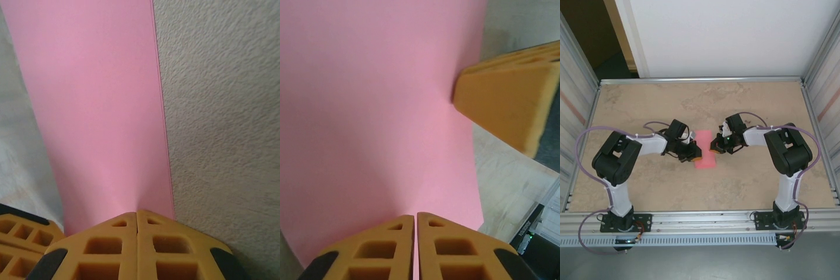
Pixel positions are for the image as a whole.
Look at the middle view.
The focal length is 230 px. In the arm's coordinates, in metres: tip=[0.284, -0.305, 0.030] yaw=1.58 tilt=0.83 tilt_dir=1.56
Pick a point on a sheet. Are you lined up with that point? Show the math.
Sheet: pixel (355, 104)
Where the gripper would land if lowered straight down: (392, 207)
Error right in the image ~ -0.014 m
Error up in the image ~ 0.051 m
Image right, in the arm's axes = (cos(yaw), sin(yaw)) = (cos(1.58), sin(1.58)) = (-0.009, 1.000)
Image up, in the arm's axes = (-sin(yaw), cos(yaw)) = (-1.000, -0.009)
Move = error right * image right + error up * image up = -0.014 * (-0.009, 1.000) + 0.051 * (-1.000, -0.009) = (-0.051, -0.014) m
New position = tip + move = (0.284, -0.305) + (-0.051, -0.014) = (0.233, -0.319) m
Distance to move = sqrt((-0.051)**2 + (-0.014)**2) = 0.053 m
Lined up (within 0.02 m)? 0.053 >= 0.02, so no
